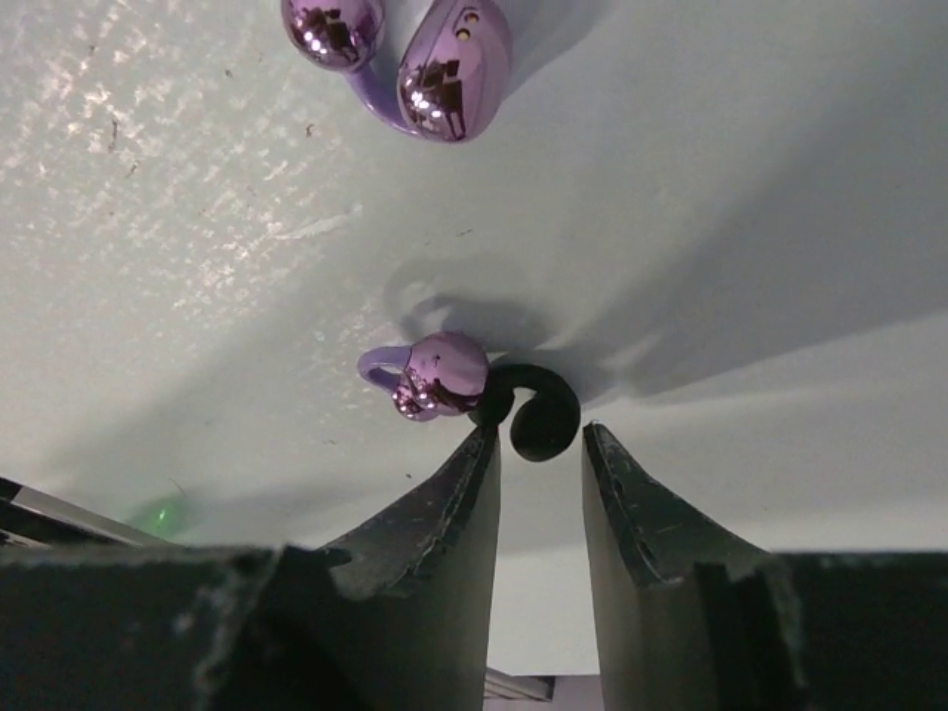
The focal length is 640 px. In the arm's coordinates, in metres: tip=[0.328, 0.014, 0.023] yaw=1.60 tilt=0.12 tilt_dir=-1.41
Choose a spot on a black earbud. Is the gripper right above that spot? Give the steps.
Black earbud: pixel (544, 422)
Spot straight below the gripper: (540, 431)
Error right in the image: about 0.001 m
Error up in the image: about 0.004 m
Image right, in the arm's axes = (cos(yaw), sin(yaw)) = (cos(1.60), sin(1.60)) = (-0.029, 1.000)
Image up, in the arm's axes = (-sin(yaw), cos(yaw)) = (-1.000, -0.029)
Move = error right * image right + error up * image up = 0.001 * (-0.029, 1.000) + 0.004 * (-1.000, -0.029) = (-0.004, 0.001) m
New position = tip + move = (0.328, 0.014) + (-0.004, 0.001) = (0.324, 0.015) m
Length of the move = sqrt((-0.004)^2 + 0.001^2) = 0.004 m
Lined up (within 0.02 m)? 0.004 < 0.02, so yes
